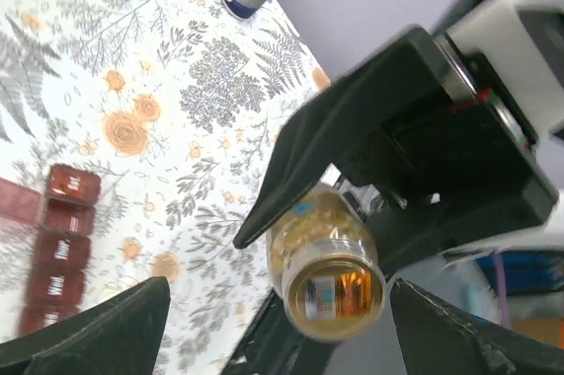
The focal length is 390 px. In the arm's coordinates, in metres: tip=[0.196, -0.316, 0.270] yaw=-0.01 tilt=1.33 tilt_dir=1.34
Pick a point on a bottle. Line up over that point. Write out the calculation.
Bottle: at (325, 273)
Spot straight below the gripper: (280, 287)
Gap right in the image: about 0.008 m
Gap up in the image: about 0.004 m
Image right, in the arm's axes = (cos(yaw), sin(yaw)) = (cos(-0.01), sin(-0.01)) = (1.000, -0.010)
Image up, in the arm's axes = (-sin(yaw), cos(yaw)) = (0.010, 1.000)
Move = gap right * image right + gap up * image up = 0.008 * (1.000, -0.010) + 0.004 * (0.010, 1.000) = (0.008, 0.004) m
Target = tip + move = (0.196, -0.316) + (0.008, 0.004) = (0.204, -0.312) m
Distance to move = sqrt(0.008^2 + 0.004^2) = 0.009 m
Lined up before moving (within 0.02 m)? 0.009 < 0.02, so yes
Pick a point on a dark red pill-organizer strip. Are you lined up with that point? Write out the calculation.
Dark red pill-organizer strip: at (55, 290)
Spot straight below the gripper: (280, 287)
Gap right in the image: about -0.035 m
Gap up in the image: about 0.033 m
Image right, in the arm's axes = (cos(yaw), sin(yaw)) = (cos(-0.01), sin(-0.01)) = (1.000, -0.010)
Image up, in the arm's axes = (-sin(yaw), cos(yaw)) = (0.010, 1.000)
Move = gap right * image right + gap up * image up = -0.035 * (1.000, -0.010) + 0.033 * (0.010, 1.000) = (-0.035, 0.033) m
Target = tip + move = (0.196, -0.316) + (-0.035, 0.033) = (0.161, -0.283) m
Distance to move = sqrt((-0.035)^2 + 0.033^2) = 0.048 m
Lined up (within 0.02 m)? 0.048 >= 0.02, so no
